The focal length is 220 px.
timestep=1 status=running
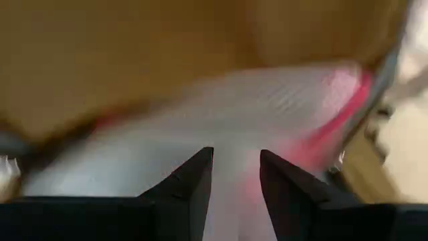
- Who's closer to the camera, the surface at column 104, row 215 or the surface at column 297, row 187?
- The surface at column 104, row 215 is closer.
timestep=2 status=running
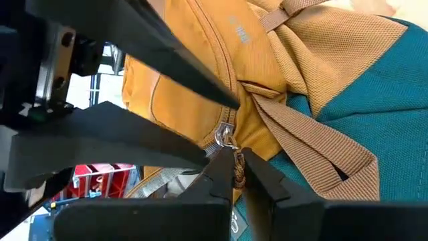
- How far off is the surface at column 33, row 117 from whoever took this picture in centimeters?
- 9.7 cm from the camera.
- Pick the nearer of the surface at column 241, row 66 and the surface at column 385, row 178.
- The surface at column 385, row 178 is closer to the camera.
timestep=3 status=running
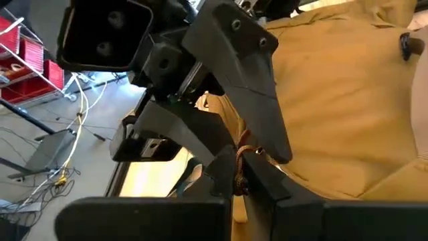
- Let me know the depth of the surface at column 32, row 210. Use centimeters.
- Estimated at 214.9 cm.
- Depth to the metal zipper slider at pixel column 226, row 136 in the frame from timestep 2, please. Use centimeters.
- It's about 13.0 cm away.
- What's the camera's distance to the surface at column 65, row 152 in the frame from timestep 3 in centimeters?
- Roughly 257.0 cm.
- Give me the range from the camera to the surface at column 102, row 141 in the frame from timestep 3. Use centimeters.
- The camera is 249.9 cm from the surface at column 102, row 141 in the frame from timestep 3.
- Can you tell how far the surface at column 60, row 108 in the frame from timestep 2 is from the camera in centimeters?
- Maybe 10.5 cm.
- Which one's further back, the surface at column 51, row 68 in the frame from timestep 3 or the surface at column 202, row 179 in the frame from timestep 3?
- The surface at column 51, row 68 in the frame from timestep 3 is the farther one.
